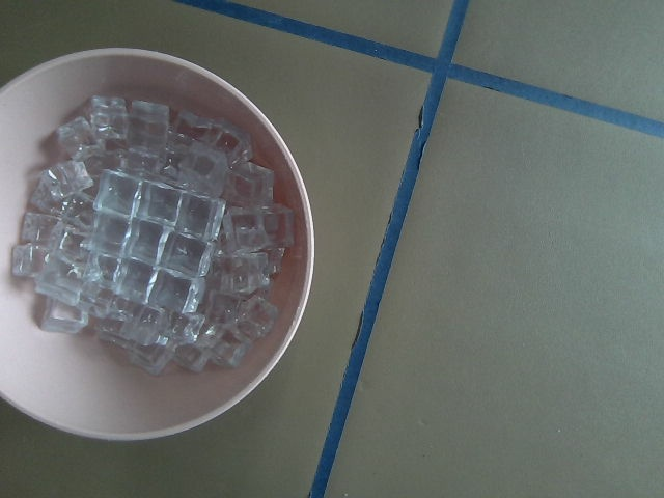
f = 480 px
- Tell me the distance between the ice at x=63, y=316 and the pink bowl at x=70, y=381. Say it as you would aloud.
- four centimetres
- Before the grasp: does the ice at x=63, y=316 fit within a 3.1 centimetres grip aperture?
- yes
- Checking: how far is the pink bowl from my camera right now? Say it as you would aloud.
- twenty-eight centimetres
